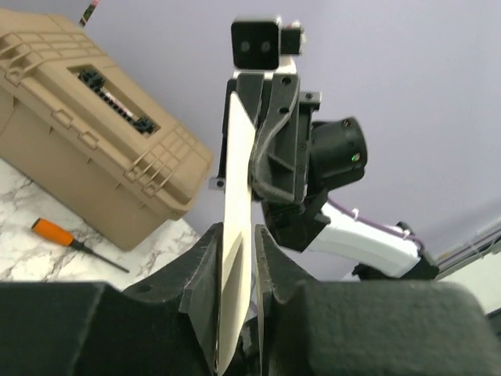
| the tan hard case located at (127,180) offset left or right of the gripper (cm; use signs: + is right) | -20.5 |
| end effector advance needed to reach the tan hard case (cm) | 26.6 |
